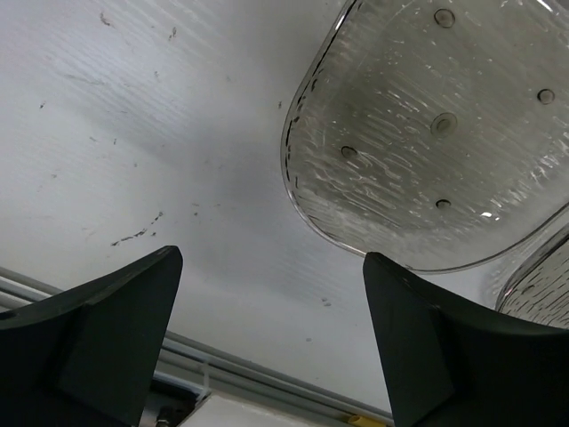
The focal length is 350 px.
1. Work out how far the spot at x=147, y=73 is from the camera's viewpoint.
Roughly 14.6 centimetres.
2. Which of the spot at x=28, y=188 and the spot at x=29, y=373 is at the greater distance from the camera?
The spot at x=28, y=188.
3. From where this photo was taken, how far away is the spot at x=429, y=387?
Roughly 8.1 centimetres.
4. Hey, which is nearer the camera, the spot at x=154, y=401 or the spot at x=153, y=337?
The spot at x=153, y=337.
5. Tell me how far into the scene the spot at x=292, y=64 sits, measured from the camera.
Roughly 14.5 centimetres.
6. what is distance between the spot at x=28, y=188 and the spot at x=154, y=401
Roughly 19.5 centimetres.
